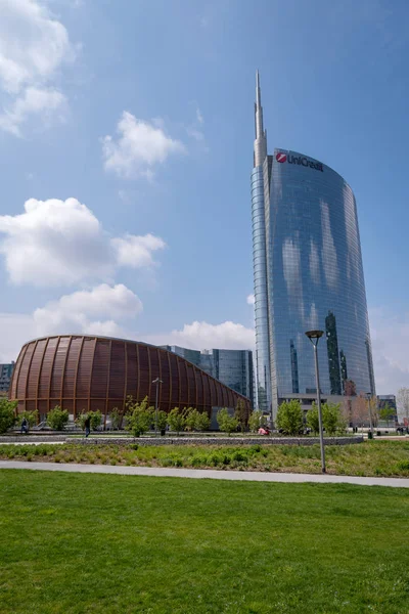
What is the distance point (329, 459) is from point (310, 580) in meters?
18.4

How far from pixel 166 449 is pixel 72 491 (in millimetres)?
16218

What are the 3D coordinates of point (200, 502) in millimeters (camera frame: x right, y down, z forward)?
(-100, 5498, 11305)

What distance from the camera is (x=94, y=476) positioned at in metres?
16.3

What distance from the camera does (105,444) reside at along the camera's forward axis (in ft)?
108

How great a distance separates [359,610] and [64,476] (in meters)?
13.4

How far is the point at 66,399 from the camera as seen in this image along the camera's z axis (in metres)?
69.4

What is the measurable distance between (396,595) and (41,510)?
8.34 m

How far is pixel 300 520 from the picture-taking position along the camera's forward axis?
375 inches

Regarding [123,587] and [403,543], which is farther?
[403,543]

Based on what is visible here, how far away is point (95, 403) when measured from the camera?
228ft

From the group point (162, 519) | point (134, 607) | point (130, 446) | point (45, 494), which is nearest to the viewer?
point (134, 607)

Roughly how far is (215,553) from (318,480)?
10.4 m

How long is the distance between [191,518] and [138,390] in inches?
2542

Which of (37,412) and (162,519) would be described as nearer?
(162,519)

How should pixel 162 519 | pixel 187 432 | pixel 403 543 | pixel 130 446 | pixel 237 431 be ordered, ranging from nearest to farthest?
1. pixel 403 543
2. pixel 162 519
3. pixel 130 446
4. pixel 187 432
5. pixel 237 431

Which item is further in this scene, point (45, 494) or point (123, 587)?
point (45, 494)

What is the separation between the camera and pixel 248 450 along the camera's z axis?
2538 cm

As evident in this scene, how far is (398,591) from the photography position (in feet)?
19.3

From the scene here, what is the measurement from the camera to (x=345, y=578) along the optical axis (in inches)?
246

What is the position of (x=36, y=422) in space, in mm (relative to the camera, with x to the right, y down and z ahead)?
(-26946, 18428, 64500)

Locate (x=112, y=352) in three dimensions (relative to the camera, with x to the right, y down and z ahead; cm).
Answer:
(-1672, 831, 7356)

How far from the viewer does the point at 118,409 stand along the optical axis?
66.2 m
